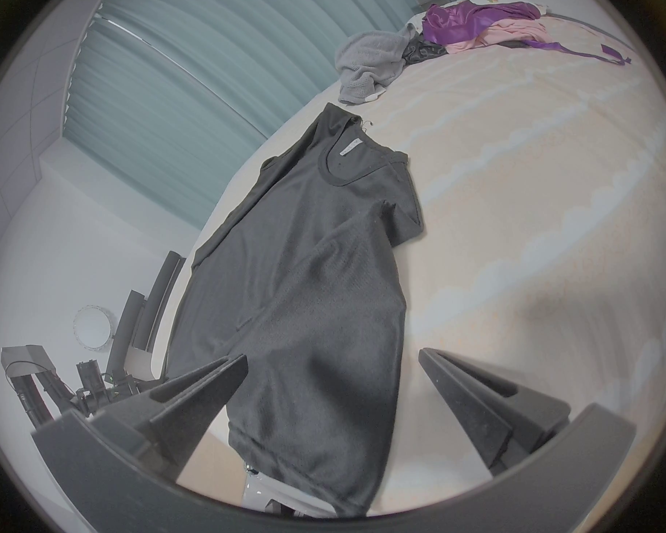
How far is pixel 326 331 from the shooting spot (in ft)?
0.367

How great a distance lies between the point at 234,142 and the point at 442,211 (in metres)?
1.869

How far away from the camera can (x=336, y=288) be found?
4.76 inches

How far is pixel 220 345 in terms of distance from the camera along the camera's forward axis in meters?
0.190

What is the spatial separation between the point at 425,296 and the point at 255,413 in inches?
5.65

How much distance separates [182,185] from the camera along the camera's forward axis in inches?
63.75

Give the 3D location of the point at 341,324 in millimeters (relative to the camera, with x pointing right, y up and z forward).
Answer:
(5, -35, 109)

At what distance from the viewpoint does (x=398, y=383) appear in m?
0.083

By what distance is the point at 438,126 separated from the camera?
14.0 cm

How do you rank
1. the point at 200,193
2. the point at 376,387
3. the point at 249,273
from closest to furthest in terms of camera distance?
the point at 376,387
the point at 249,273
the point at 200,193

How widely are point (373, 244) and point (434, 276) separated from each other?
0.040m

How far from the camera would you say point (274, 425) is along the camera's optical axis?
102mm

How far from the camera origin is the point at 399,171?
5.50 inches

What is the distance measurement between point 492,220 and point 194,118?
202.6 centimetres

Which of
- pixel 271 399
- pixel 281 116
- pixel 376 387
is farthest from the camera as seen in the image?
pixel 281 116

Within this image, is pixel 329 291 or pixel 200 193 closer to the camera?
pixel 329 291

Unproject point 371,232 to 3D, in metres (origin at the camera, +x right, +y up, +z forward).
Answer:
(0.024, 0.021, 0.115)

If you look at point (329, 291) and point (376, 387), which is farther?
point (329, 291)

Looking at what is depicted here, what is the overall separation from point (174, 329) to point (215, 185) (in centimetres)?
185.1

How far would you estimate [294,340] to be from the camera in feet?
0.402

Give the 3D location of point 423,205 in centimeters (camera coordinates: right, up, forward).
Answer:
(6.3, 4.2, 11.9)

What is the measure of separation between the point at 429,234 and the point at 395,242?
2.2cm

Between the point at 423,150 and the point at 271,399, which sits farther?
the point at 423,150
